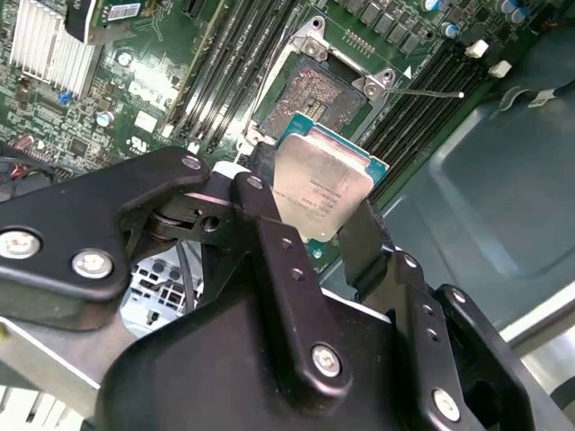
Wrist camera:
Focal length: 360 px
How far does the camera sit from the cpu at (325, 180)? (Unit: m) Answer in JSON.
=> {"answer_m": 0.145}
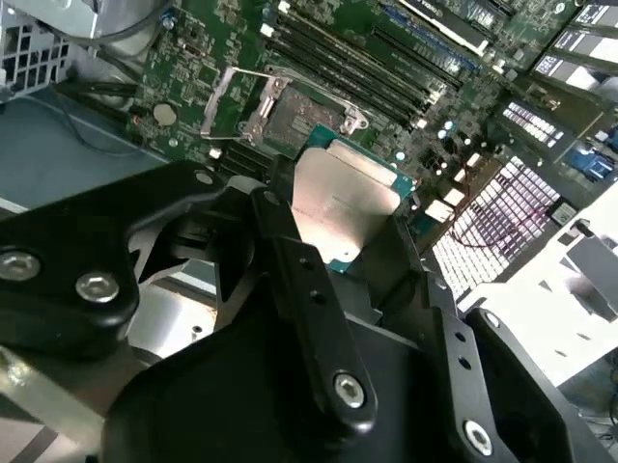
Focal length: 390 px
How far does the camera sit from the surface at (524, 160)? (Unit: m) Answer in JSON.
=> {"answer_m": 0.304}
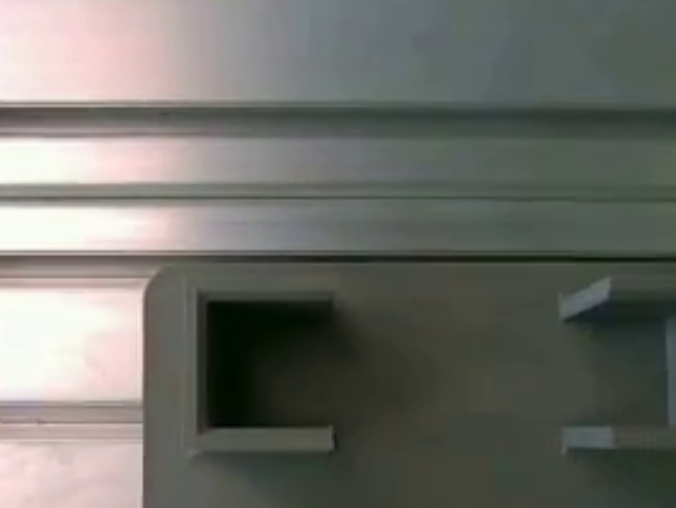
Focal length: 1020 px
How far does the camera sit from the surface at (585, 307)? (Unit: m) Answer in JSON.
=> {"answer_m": 0.245}
